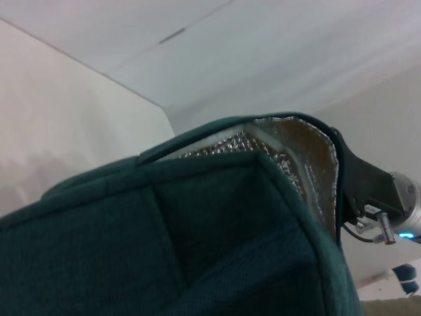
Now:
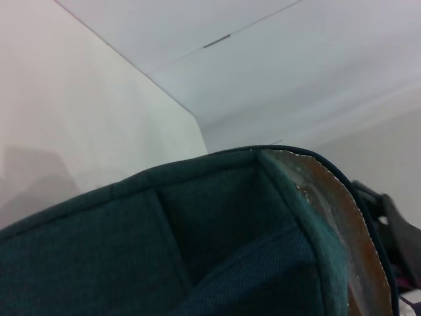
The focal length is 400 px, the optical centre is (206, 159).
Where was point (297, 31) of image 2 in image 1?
[253, 19]
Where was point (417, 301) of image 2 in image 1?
[399, 267]
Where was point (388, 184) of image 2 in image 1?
[364, 156]
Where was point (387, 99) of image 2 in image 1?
[356, 73]
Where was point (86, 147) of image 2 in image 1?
[35, 161]
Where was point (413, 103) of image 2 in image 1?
[384, 75]
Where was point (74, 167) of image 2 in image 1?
[22, 185]
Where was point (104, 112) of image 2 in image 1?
[55, 122]
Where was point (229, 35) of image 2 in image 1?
[184, 28]
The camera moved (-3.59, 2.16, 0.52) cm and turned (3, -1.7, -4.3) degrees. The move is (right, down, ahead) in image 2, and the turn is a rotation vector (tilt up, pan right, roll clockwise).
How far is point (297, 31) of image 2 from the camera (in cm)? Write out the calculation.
Match in image 1: (253, 19)
Lens distortion: small
With the camera's turn undone = (253, 19) rotated by (-3, 1.7, 4.3) degrees = (274, 46)
Disparity in x = 274 - 297 = -23 px
Pixels from centre = 274 - 206 = 68 px
Depth = (focal length * move right - pixels from centre * move ahead) / disparity = (400 * (-3.59) - 68 * 0.52) / (-23) = (-1436 - 35.36) / (-23) = -1471.36 / (-23) = 64.0 cm
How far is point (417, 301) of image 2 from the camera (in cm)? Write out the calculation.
Match in image 1: (399, 267)
Lens distortion: small
With the camera's turn undone = (399, 267) rotated by (-3, 1.7, 4.3) degrees = (407, 307)
Disparity in x = 407 - 417 = -10 px
Pixels from centre = 407 - 206 = 201 px
Depth = (focal length * move right - pixels from centre * move ahead) / disparity = (400 * (-3.59) - 201 * 0.52) / (-10) = (-1436 - 104.52) / (-10) = -1540.52 / (-10) = 154.1 cm
